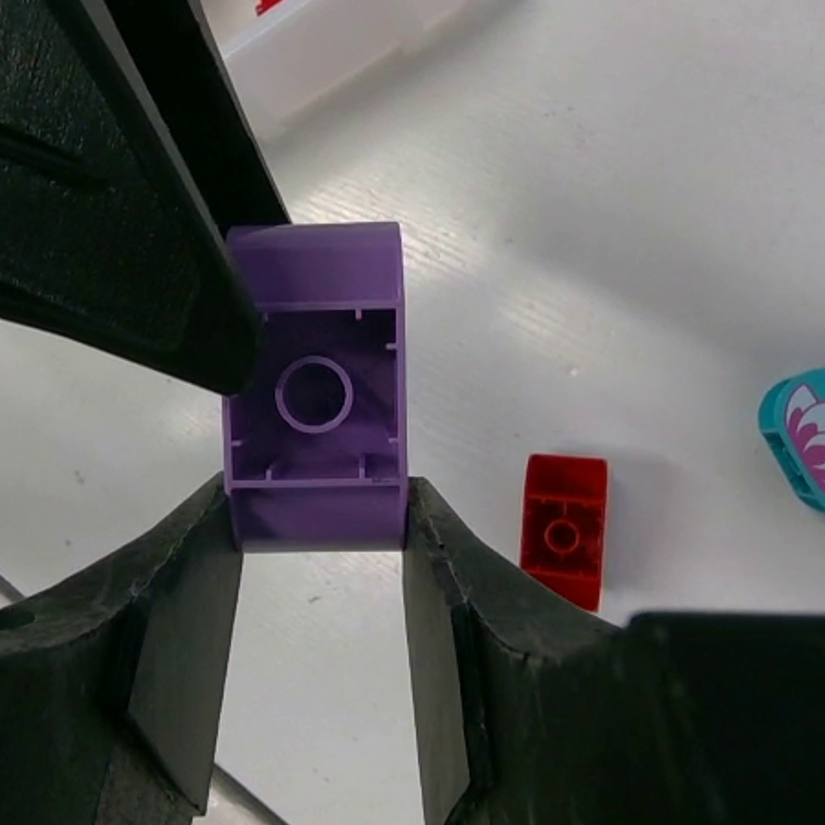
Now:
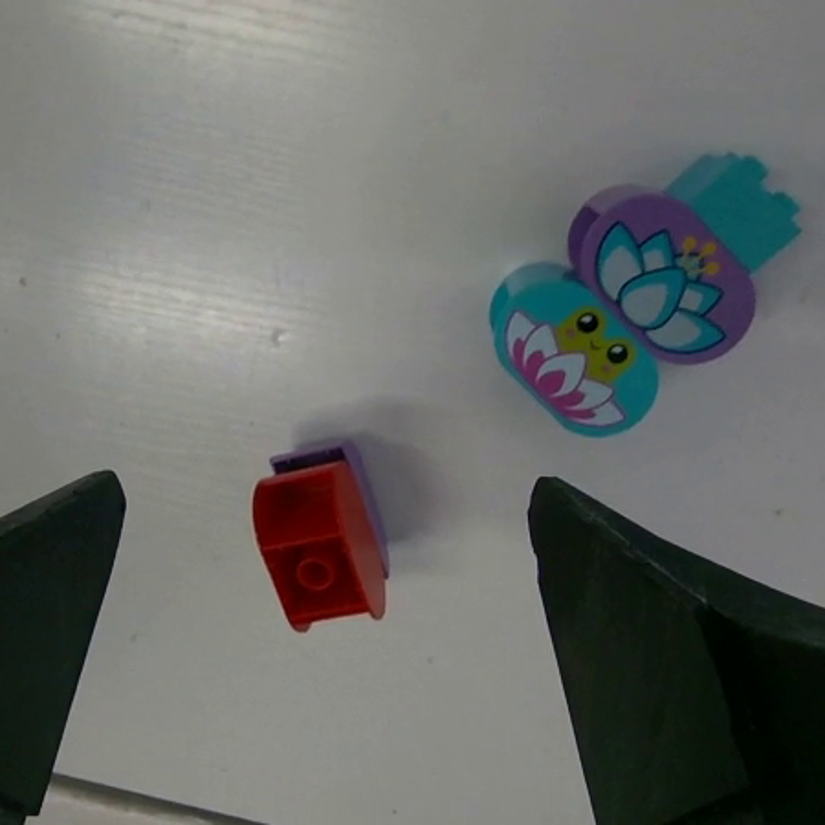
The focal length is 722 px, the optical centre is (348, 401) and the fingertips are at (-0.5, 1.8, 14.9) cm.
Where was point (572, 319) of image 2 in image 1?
out of view
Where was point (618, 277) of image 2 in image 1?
out of view
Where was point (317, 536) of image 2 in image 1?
[582, 499]
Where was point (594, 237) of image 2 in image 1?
out of view
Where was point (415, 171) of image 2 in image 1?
[732, 277]
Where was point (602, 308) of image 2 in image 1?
out of view
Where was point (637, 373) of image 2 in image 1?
out of view
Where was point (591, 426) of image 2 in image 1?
out of view
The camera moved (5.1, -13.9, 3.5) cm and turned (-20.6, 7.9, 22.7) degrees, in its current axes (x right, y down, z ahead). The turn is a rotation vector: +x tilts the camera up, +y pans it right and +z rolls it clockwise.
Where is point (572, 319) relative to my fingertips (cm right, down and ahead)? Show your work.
Same point in image 1: out of view, so can't triangulate
Depth ≈ 23.9 cm
Right of the camera = (x - centre x) × depth / focal length = (572 - 348) × 23.9 / 722 = 7.4 cm
Down from the camera = (y - centre y) × depth / focal length = (319 - 401) × 23.9 / 722 = -2.7 cm
Offset = (right, down, depth) - fingertips = (7.4, -2.7, 23.9) - (-0.5, 1.8, 14.9) = (7.9, -4.5, 9.0) cm
Between the fingers? no
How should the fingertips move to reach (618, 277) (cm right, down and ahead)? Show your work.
Same point in image 1: out of view, so can't triangulate
Depth ≈ 23.2 cm
Right of the camera = (x - centre x) × depth / focal length = (618 - 348) × 23.2 / 722 = 8.7 cm
Down from the camera = (y - centre y) × depth / focal length = (277 - 401) × 23.2 / 722 = -4.0 cm
Offset = (right, down, depth) - fingertips = (8.7, -4.0, 23.2) - (-0.5, 1.8, 14.9) = (9.2, -5.8, 8.3) cm
Between the fingers? no
